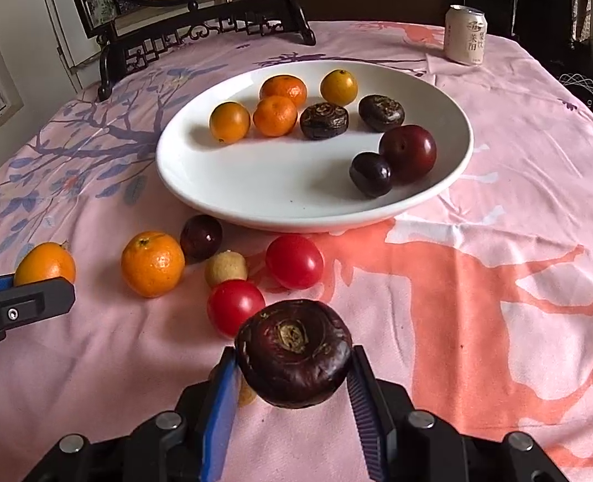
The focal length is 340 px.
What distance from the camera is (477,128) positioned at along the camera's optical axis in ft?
0.935

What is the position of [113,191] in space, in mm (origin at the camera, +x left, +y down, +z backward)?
(169, -49, -282)

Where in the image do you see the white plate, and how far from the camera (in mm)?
(279, 185), 246 mm

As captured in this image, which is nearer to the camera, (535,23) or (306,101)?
(306,101)

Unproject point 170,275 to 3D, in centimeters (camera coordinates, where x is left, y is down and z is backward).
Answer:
(7.3, 1.9, -18.7)

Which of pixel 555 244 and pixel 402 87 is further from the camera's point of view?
pixel 402 87

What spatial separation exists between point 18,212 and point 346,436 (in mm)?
406

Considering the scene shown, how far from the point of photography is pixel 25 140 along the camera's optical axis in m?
1.001

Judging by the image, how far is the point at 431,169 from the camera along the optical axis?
0.717 feet

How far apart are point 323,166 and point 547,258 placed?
17.6 cm

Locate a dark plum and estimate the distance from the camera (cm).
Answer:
(202, 236), 20.1 cm

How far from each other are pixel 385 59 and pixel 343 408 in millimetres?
450

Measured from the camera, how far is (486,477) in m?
0.056

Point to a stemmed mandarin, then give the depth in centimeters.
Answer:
[152,264], 18.0 centimeters

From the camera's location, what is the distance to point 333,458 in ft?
0.419

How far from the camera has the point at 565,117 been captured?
29.3 centimetres

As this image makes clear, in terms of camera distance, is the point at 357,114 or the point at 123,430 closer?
the point at 123,430

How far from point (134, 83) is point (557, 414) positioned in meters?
0.673

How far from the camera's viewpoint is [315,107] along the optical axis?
27.5 cm

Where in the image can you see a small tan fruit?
(227, 267)

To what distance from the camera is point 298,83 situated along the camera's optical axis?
11.82 inches
